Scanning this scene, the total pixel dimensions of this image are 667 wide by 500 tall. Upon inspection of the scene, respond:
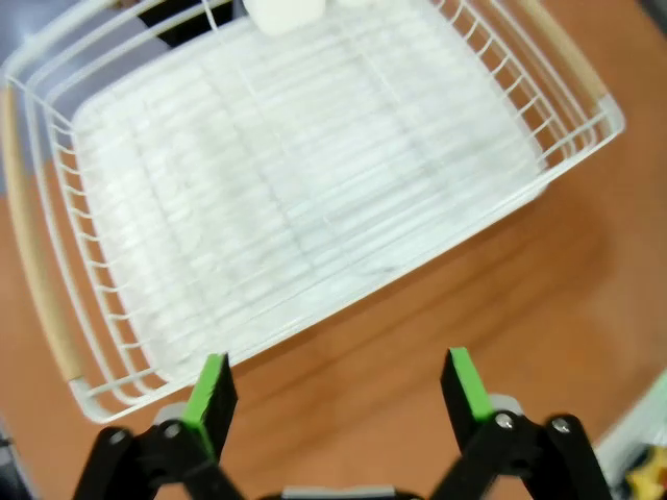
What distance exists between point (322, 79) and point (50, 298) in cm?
30.9

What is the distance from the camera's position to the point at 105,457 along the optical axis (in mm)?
84

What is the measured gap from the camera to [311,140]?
34.2cm

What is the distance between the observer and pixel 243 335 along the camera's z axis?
0.311 meters

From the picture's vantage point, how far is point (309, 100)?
34.8 centimetres

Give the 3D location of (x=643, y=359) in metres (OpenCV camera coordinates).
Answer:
(0.371, 0.123, 0.329)

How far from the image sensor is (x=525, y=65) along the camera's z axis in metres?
0.368

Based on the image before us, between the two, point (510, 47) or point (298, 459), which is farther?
point (510, 47)

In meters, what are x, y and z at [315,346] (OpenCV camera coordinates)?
(-0.015, 0.077, 0.318)

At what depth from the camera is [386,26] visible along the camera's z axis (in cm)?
36.3

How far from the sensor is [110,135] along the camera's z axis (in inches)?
13.14

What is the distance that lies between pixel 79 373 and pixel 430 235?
29.4cm

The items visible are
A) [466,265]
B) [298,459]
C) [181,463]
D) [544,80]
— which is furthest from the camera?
[544,80]

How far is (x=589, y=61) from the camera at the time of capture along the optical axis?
378mm

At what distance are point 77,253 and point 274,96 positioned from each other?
0.253 m

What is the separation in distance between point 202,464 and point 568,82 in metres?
0.510

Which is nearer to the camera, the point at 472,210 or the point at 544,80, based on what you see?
the point at 472,210

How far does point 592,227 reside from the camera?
0.345m

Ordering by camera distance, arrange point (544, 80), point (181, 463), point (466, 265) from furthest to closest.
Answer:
point (544, 80) > point (466, 265) > point (181, 463)

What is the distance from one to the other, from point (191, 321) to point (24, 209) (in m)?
0.170

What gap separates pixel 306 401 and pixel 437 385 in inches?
4.57

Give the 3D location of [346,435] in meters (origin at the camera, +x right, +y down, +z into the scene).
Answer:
(0.012, 0.157, 0.306)
